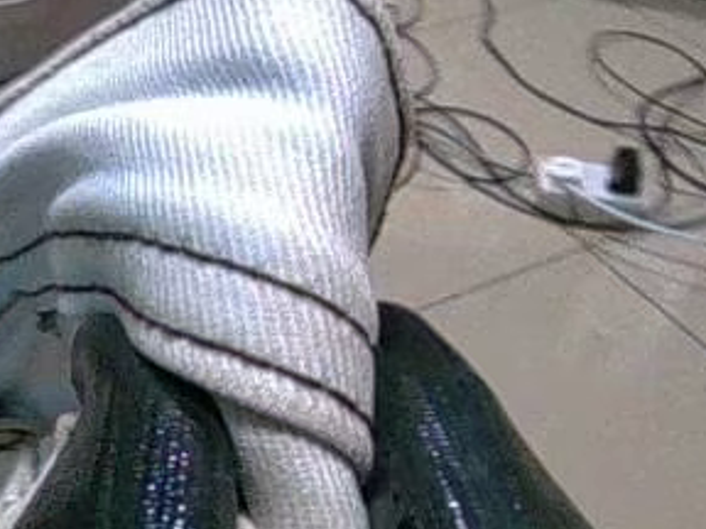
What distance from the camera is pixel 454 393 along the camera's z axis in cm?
7.6

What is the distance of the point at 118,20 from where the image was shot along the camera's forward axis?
0.328 ft

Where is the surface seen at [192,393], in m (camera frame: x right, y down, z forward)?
(-0.011, 0.009, 0.070)

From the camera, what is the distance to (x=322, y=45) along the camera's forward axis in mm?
84

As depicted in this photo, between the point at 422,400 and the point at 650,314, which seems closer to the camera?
the point at 422,400

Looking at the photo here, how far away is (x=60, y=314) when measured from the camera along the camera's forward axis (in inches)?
3.56

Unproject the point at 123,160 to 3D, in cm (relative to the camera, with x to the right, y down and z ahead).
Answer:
(-1.9, -0.9, 8.2)

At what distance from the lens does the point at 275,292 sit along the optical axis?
2.79 inches

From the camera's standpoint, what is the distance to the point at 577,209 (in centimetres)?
131.0

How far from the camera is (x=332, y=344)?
0.071m

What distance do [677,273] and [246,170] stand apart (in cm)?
124.6

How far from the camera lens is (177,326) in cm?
7.0

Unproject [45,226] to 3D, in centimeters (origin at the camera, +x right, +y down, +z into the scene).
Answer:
(-3.1, -0.4, 9.8)

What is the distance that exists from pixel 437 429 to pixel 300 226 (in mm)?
17

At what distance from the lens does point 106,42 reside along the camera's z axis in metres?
0.101

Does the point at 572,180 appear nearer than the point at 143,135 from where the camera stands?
No

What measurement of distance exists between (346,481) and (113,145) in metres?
0.035

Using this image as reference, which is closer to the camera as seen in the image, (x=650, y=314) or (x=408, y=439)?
(x=408, y=439)
